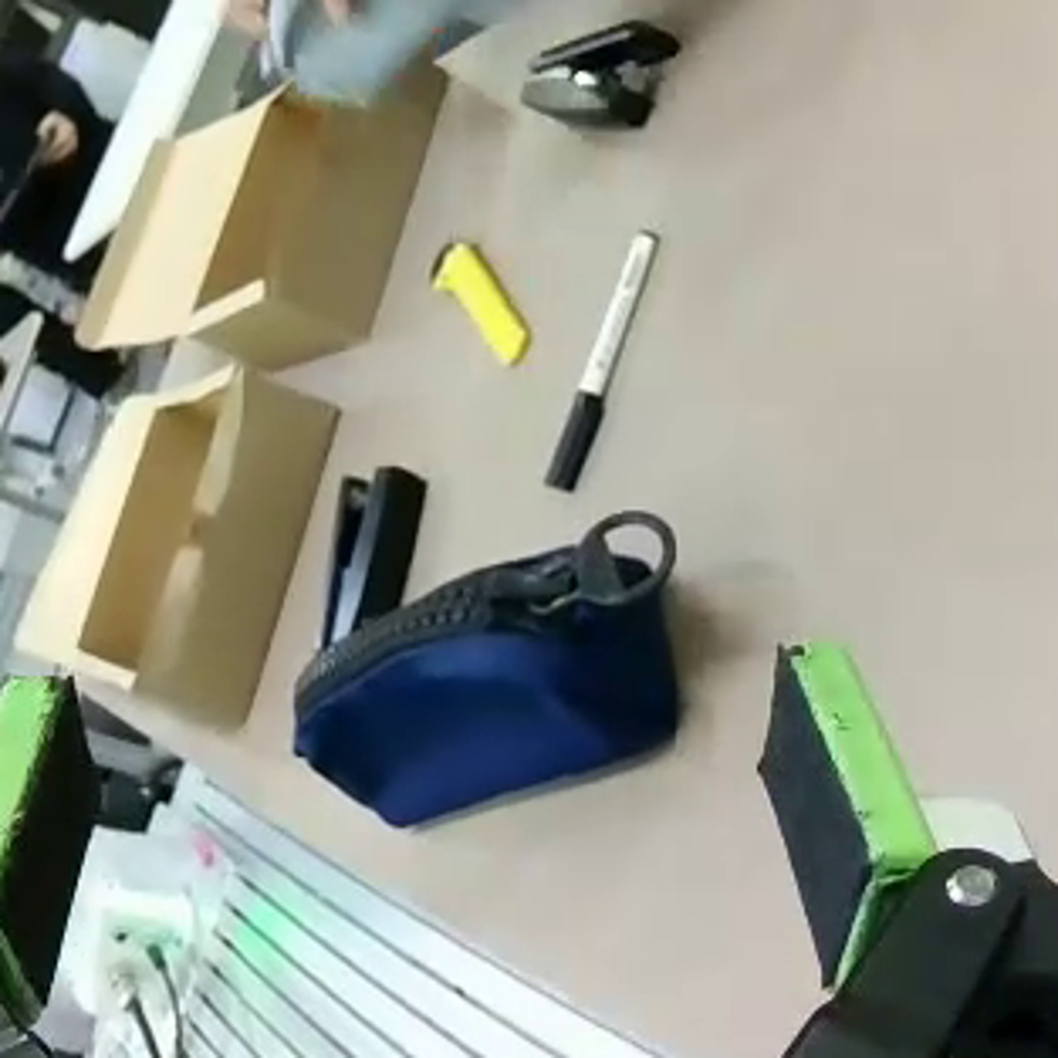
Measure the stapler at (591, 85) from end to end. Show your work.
Real size ≈ 6.3 cm
Edges: (575, 124), (619, 25)
Apparent size = √((619 − 575)² + (124 − 25)²) = 108 px
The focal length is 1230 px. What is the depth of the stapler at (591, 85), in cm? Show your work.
Distance from the camera = focal length × real size ÷ apparent size = 1230 × 6.3 ÷ 108 = 71.8 cm
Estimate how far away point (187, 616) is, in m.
0.806
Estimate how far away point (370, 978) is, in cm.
81.1
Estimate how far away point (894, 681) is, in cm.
37.3
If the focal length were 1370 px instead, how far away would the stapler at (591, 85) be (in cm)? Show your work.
Distance from the camera = focal length × real size ÷ apparent size = 1370 × 6.3 ÷ 108 = 79.9 cm
